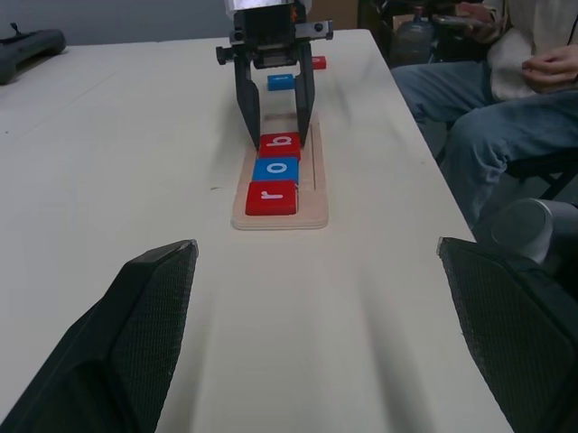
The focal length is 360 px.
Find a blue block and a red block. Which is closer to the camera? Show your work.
Blue block: at (269, 169), depth ≈ 25.9 cm
Red block: at (267, 198), depth ≈ 23.1 cm
Compare the depths: 23.1 < 25.9
Closer: red block
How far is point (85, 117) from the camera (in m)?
0.385
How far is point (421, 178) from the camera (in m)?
0.258
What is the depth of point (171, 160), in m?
0.297
